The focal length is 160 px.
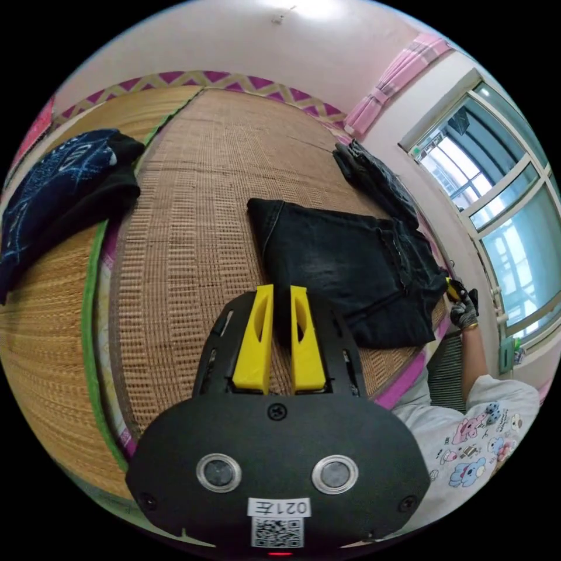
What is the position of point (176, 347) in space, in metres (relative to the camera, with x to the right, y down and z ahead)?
(-0.118, 0.069, 0.148)

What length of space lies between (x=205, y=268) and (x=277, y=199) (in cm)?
19.4

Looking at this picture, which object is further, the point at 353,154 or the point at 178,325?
the point at 353,154

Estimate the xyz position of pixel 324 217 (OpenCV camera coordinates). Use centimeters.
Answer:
(8.7, -14.7, 33.0)

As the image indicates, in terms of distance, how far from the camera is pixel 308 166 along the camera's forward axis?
409mm

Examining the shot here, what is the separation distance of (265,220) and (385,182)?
50.4cm

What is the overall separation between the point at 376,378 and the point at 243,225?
0.35m

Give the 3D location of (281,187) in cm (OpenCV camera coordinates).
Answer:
(-0.5, -21.1, 31.6)

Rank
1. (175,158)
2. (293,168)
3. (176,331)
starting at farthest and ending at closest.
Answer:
(293,168), (175,158), (176,331)

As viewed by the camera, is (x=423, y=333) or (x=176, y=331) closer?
(x=176, y=331)

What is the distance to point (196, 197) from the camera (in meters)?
0.22

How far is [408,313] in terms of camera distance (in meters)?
0.32

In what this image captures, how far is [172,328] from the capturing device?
0.502ft

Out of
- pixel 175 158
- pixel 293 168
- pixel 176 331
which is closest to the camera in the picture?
pixel 176 331

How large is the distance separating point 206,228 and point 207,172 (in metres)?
0.15

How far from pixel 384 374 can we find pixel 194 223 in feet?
1.37

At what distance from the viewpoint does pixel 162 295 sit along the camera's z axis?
16.0 centimetres

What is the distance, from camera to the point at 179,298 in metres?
0.17

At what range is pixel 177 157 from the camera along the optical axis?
0.24 meters

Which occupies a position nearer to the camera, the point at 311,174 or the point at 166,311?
the point at 166,311

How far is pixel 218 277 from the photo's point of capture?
0.20 metres

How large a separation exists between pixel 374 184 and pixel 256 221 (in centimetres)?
48.7

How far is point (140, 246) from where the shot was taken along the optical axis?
0.534 feet
